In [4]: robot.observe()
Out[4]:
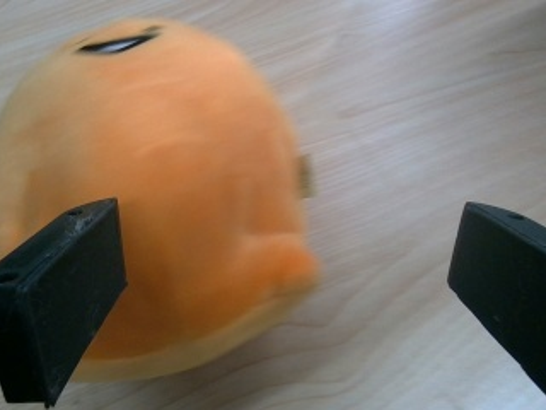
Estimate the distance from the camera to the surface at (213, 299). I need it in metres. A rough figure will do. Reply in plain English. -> Close to 0.12 metres.
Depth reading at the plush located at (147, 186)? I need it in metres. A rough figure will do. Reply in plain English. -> 0.10 metres or so.
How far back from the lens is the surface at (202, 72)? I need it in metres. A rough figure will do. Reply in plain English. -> Around 0.13 metres.
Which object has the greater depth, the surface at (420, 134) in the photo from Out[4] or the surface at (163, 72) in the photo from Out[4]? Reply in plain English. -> The surface at (420, 134) in the photo from Out[4], by depth.
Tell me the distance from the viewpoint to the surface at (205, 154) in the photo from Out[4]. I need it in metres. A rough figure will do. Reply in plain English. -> Roughly 0.12 metres.
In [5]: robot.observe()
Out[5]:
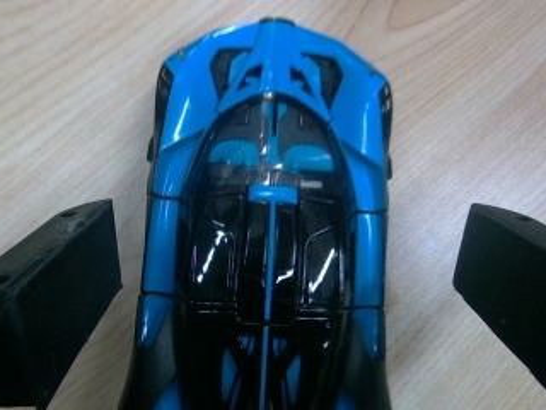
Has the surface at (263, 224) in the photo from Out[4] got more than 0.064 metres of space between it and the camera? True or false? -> true
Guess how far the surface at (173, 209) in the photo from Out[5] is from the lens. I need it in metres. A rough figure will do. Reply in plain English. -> The surface at (173, 209) in the photo from Out[5] sits about 0.08 metres away.
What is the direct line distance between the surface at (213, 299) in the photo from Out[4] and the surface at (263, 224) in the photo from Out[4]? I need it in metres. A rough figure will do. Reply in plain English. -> The distance is about 0.03 metres.
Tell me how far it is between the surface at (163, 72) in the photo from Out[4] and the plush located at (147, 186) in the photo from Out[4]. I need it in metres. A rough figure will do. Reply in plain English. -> Approximately 0.05 metres.
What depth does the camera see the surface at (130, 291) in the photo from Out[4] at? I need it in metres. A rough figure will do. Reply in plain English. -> Approximately 0.10 metres.
